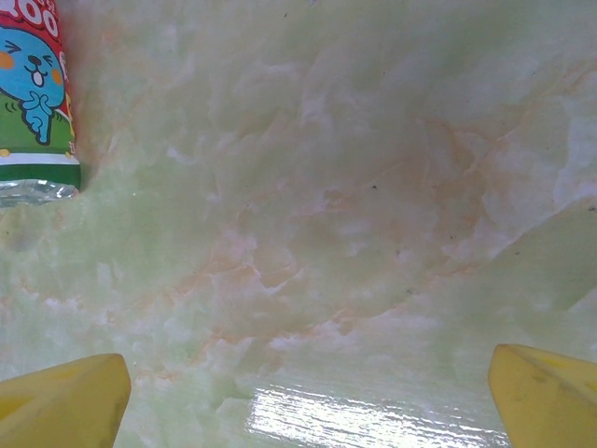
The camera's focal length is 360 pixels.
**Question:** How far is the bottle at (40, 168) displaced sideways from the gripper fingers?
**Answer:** 13.5 cm to the left or so.

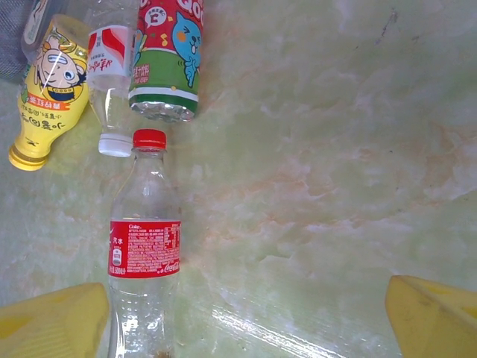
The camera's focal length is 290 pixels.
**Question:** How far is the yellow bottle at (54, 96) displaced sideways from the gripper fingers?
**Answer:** 21.3 cm to the left or so.

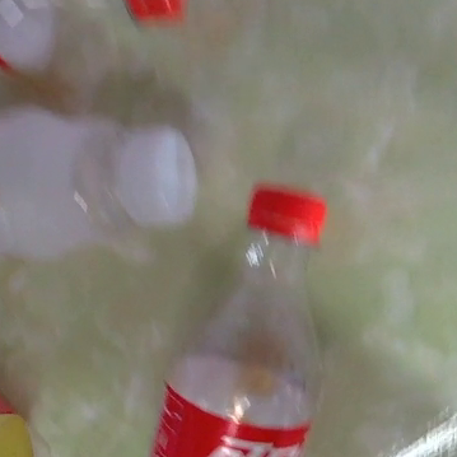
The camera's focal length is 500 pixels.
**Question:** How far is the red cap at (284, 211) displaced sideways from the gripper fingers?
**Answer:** 1.3 cm to the right or so.

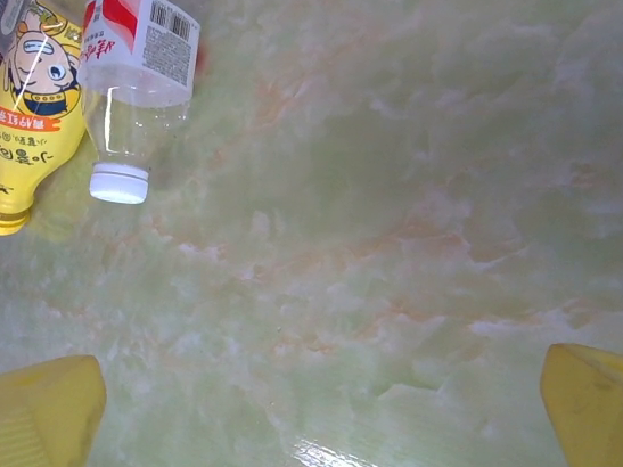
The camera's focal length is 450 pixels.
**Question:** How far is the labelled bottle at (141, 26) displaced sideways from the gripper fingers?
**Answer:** 10.0 cm to the left or so.

